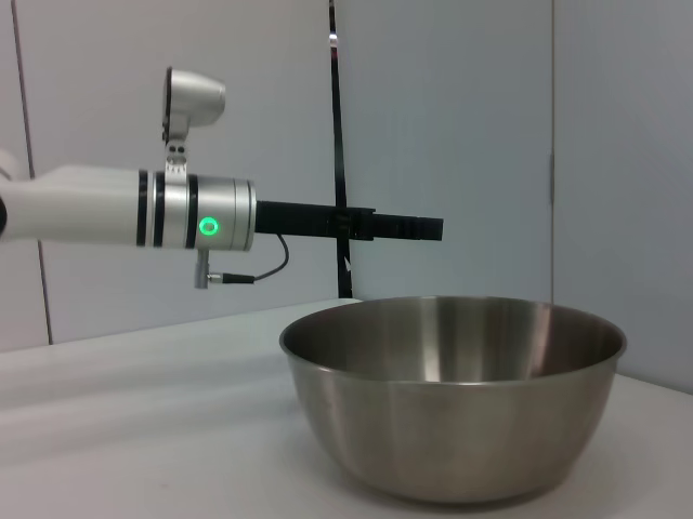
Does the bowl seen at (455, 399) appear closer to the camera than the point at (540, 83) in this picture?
yep

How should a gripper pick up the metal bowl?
Pinch its rim firmly from above and lift it slowly, keeping it level.

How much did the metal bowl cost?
Can't tell from the photo.

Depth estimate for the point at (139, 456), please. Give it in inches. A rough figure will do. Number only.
19

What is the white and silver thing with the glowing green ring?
A robot arm.

